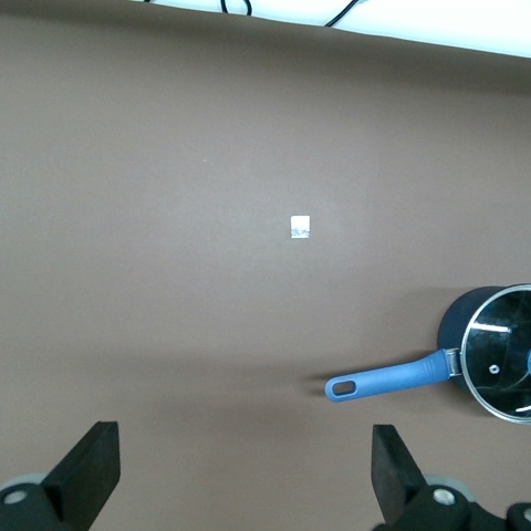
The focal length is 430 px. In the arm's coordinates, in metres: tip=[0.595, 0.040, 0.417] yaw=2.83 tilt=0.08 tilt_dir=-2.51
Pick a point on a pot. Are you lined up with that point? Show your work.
Pot: at (461, 322)
Going straight down, the gripper lands at: (253, 309)
Error right in the picture: about 0.262 m
Error up in the picture: about -0.018 m
Picture right, in the arm's axes = (cos(yaw), sin(yaw)) = (cos(2.83), sin(2.83)) = (-0.952, 0.307)
Picture up, in the arm's axes = (-sin(yaw), cos(yaw)) = (-0.307, -0.952)
Move = error right * picture right + error up * picture up = 0.262 * (-0.952, 0.307) + (-0.018) * (-0.307, -0.952) = (-0.244, 0.098) m
New position = tip + move = (0.595, 0.040) + (-0.244, 0.098) = (0.351, 0.138) m
Length of the move = sqrt((-0.244)^2 + 0.098^2) = 0.263 m
Lined up (within 0.02 m)? 0.263 >= 0.02, so no
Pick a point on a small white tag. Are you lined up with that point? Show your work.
Small white tag: at (300, 229)
Going straight down, the gripper lands at: (253, 309)
Error right in the picture: about 0.067 m
Error up in the picture: about 0.108 m
Picture right, in the arm's axes = (cos(yaw), sin(yaw)) = (cos(2.83), sin(2.83)) = (-0.952, 0.307)
Picture up, in the arm's axes = (-sin(yaw), cos(yaw)) = (-0.307, -0.952)
Move = error right * picture right + error up * picture up = 0.067 * (-0.952, 0.307) + 0.108 * (-0.307, -0.952) = (-0.097, -0.082) m
New position = tip + move = (0.595, 0.040) + (-0.097, -0.082) = (0.498, -0.042) m
Length of the move = sqrt((-0.097)^2 + (-0.082)^2) = 0.127 m
Lined up (within 0.02 m)? 0.127 >= 0.02, so no
